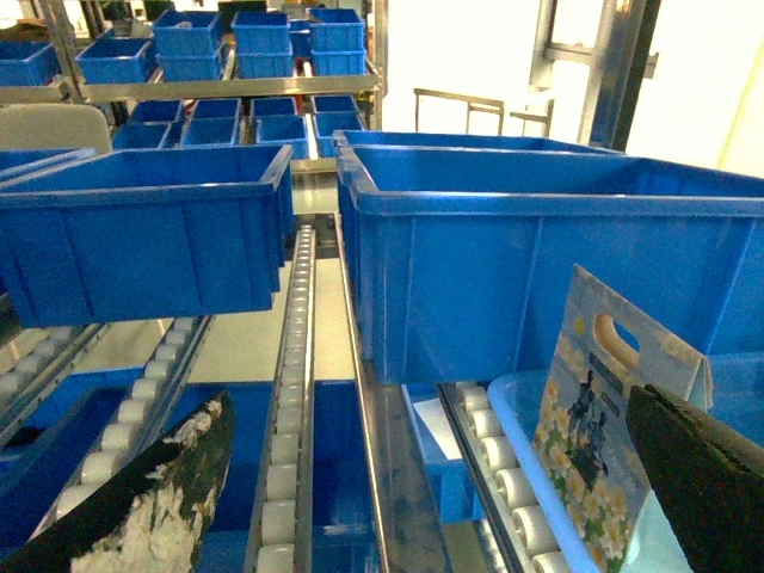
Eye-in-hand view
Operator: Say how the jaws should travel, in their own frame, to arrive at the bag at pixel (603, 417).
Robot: Right: 11.2 centimetres / down: 13.2 centimetres / forward: 13.2 centimetres
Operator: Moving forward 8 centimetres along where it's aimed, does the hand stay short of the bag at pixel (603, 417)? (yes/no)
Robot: Yes
